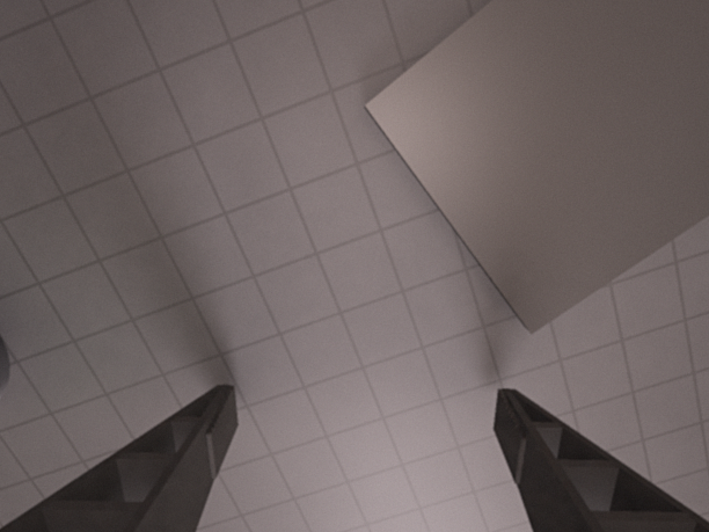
Tell me the distance from the camera to the surface at x=159, y=102.
Answer:
117 millimeters
Which lies at the greater depth: the tile @ x=568, y=135 or the surface at x=468, y=413?
Answer:
the surface at x=468, y=413
Compute the depth of the surface at x=380, y=64 in camera coordinates.
Answer:
116 millimeters
Straight-line distance, the tile @ x=568, y=135 to the surface at x=640, y=38?
Answer:
27 millimeters
